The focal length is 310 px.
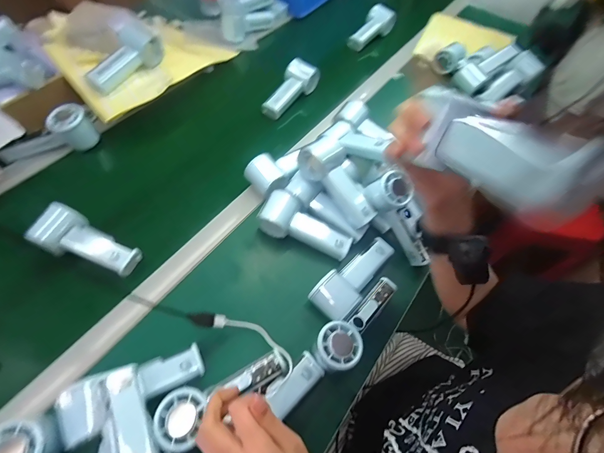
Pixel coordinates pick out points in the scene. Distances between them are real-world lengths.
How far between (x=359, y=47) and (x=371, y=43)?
14.6 centimetres

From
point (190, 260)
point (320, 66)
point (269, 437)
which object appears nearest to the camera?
point (269, 437)

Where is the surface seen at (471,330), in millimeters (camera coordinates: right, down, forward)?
(218, 134, 394)

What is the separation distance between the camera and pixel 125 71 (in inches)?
22.32

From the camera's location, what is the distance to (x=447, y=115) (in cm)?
23.4

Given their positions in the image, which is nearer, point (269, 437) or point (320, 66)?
point (269, 437)

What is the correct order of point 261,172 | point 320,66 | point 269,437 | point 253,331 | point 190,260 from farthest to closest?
point 320,66 > point 261,172 > point 190,260 > point 253,331 > point 269,437

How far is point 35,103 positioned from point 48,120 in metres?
0.044

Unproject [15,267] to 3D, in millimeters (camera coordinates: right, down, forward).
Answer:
(-574, 83, 612)

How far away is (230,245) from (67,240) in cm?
23.4

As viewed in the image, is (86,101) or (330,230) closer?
(330,230)

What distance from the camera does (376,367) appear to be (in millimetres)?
560

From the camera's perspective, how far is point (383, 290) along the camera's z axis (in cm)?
44.4

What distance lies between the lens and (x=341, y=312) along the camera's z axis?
42.2cm

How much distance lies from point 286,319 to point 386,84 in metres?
0.716

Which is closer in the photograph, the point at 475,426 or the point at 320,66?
the point at 475,426

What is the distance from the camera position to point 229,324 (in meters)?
0.420

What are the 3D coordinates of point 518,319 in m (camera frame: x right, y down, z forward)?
(0.255, 0.110, 0.359)

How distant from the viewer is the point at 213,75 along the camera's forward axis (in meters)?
0.740

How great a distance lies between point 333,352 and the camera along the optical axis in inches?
14.81

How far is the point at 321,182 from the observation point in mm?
490

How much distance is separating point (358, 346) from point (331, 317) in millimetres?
60

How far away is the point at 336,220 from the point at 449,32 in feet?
2.920
